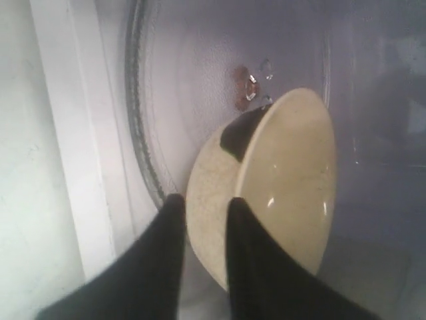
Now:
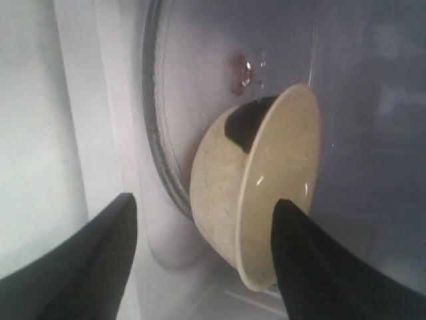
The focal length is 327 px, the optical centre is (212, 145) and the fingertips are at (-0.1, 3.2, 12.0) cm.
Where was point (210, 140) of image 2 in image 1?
[206, 153]
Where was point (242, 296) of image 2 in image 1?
out of view
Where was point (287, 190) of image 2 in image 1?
[302, 211]
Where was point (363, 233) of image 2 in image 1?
[397, 259]
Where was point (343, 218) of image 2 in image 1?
[373, 242]
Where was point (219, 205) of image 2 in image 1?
[213, 225]
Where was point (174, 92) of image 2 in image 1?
[166, 106]
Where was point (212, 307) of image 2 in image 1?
out of view
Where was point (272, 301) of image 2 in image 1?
out of view
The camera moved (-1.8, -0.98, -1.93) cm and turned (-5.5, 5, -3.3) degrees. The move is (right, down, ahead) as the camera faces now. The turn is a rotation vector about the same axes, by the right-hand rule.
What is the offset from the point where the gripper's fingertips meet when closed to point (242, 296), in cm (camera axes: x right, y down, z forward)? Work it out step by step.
In image 1: out of view, so can't triangulate
Depth: about 23.0 cm
Right of the camera = (x - centre x) * depth / focal length = (242 - 212) * 23.0 / 327 = 2.1 cm
Down from the camera = (y - centre y) * depth / focal length = (296 - 145) * 23.0 / 327 = 10.6 cm
From the fingertips = (right, down, depth) - fingertips = (2.1, 10.6, 23.0) - (-0.1, 3.2, 12.0) = (2.2, 7.4, 11.0) cm
Between the fingers? no
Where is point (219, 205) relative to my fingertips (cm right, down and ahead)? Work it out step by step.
In image 1: (213, 225)
Lens distortion: small
Corrected for the turn = (213, 225) rotated by (5.5, -5, 3.3) degrees = (181, 192)
Shift in x = 181 - 219 = -38 px
Pixels from centre = 181 - 212 = -31 px
Depth = (focal length * move right - pixels from centre * move ahead) / shift = (327 * (-1.8) - (-31) * (-1.93)) / (-38) = (-588.6 - 59.83) / (-38) = -648.43 / (-38) = 17.1 cm
Right of the camera = (x - centre x) * depth / focal length = (219 - 212) * 17.1 / 327 = 0.4 cm
Down from the camera = (y - centre y) * depth / focal length = (205 - 145) * 17.1 / 327 = 3.1 cm
From the fingertips = (right, down, depth) - fingertips = (0.4, 3.1, 17.1) - (-0.1, 3.2, 12.0) = (0.5, -0.1, 5.1) cm
Between the fingers? no
